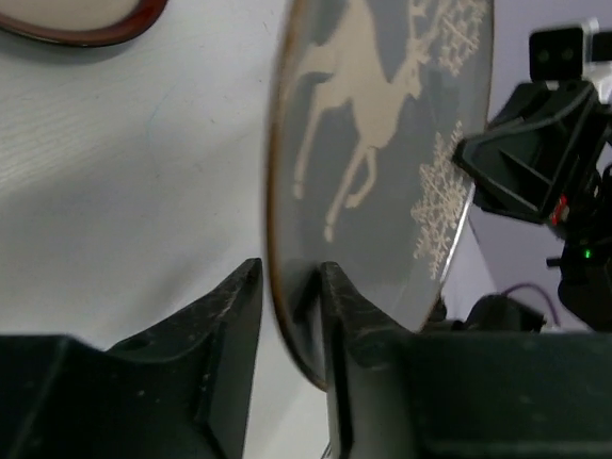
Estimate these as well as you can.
Would you say pixel (455, 119) lies more than 40 cm from where the camera is? (Y/N)
N
Identify the one closer to the camera: pixel (246, 49) or pixel (59, 118).
pixel (59, 118)
Which is the closer of the two, pixel (95, 262) or pixel (225, 16)?
pixel (95, 262)
What is the distance between the camera and pixel (113, 307)?
approximately 27.8 cm
What's the range from the camera to pixel (143, 144)?
approximately 31.0 cm
